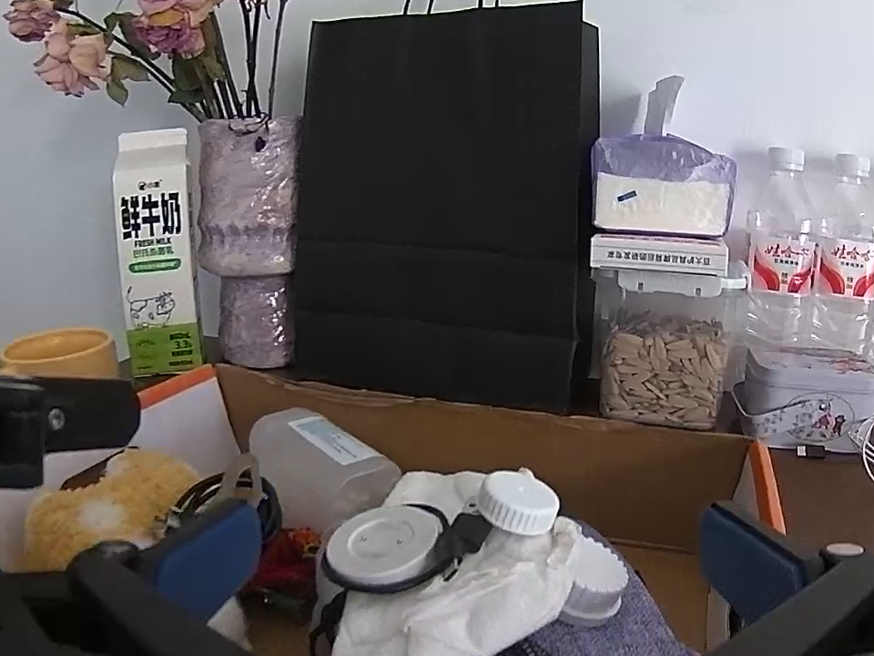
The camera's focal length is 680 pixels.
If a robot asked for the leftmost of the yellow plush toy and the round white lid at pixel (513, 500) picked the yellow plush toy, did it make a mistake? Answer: No.
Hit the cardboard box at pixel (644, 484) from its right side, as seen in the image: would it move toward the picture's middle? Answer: Yes.
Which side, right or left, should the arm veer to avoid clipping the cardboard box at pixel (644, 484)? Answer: Left.
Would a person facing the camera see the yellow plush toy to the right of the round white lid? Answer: Yes.
